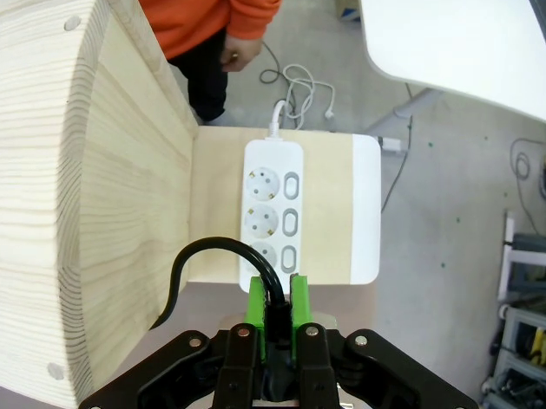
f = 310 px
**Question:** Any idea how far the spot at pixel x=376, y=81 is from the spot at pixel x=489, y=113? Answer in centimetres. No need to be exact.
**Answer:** 78 centimetres

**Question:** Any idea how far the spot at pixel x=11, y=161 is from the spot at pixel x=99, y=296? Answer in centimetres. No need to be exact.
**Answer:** 7 centimetres

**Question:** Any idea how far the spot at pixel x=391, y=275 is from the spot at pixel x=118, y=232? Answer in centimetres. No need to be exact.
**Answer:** 142 centimetres

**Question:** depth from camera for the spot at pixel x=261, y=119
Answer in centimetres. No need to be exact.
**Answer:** 136 centimetres

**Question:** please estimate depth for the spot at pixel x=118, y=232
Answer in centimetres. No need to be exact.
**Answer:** 16 centimetres

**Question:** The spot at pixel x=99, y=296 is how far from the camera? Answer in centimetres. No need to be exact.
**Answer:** 13 centimetres

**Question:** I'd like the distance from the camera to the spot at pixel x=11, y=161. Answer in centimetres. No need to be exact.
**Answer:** 9 centimetres

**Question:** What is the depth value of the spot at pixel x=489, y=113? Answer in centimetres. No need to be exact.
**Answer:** 150 centimetres

